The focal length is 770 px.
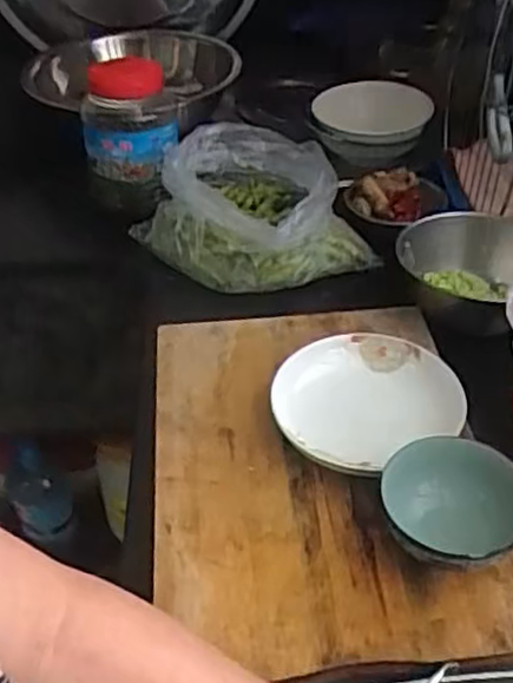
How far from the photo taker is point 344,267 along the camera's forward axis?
92.0 centimetres

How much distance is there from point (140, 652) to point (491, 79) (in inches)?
30.50

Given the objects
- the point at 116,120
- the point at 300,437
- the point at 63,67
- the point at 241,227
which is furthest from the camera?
the point at 63,67

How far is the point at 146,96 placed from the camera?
944mm

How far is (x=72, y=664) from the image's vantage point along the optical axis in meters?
0.379

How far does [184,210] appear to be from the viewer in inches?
35.06

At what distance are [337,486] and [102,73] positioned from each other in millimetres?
594

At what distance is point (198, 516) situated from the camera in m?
0.637

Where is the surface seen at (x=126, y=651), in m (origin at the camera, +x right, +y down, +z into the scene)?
(-0.064, 0.153, 0.389)

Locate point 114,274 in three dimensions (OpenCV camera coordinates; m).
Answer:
(-0.187, -0.089, 1.018)

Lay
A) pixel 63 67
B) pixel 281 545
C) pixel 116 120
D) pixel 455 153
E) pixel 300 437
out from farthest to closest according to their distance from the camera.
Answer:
pixel 63 67, pixel 455 153, pixel 116 120, pixel 300 437, pixel 281 545

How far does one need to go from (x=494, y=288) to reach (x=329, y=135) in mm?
326

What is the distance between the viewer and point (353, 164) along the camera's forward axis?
1.091 metres

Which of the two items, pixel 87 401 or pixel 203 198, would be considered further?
pixel 87 401

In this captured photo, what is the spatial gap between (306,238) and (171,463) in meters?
0.332

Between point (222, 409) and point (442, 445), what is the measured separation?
0.213m

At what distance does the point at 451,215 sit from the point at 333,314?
19.5cm

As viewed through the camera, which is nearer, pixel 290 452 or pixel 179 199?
pixel 290 452

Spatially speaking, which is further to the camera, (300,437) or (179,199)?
(179,199)

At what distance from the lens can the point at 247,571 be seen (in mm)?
604

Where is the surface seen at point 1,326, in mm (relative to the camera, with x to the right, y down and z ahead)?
(-356, -22, 1083)

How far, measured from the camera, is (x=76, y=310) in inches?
41.10

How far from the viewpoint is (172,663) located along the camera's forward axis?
1.284 ft
